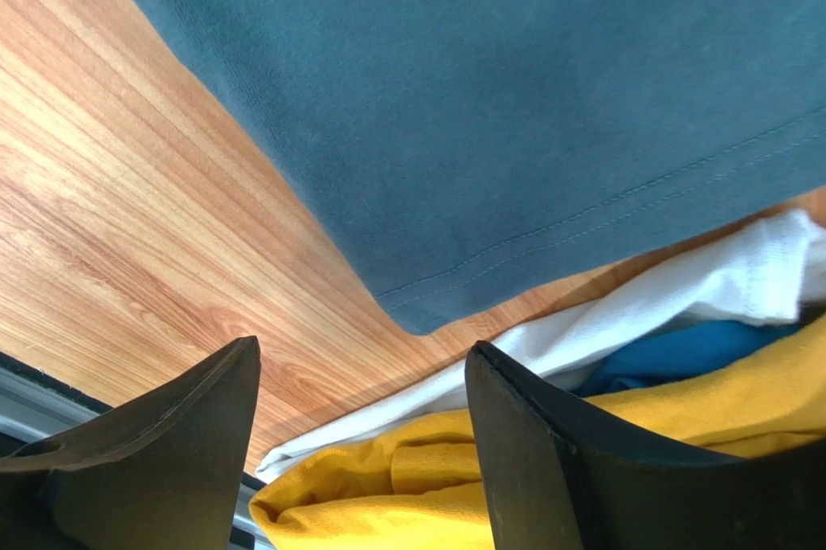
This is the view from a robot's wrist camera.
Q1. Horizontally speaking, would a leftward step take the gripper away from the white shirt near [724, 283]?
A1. yes

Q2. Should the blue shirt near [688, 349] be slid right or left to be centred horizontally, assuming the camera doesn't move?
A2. left

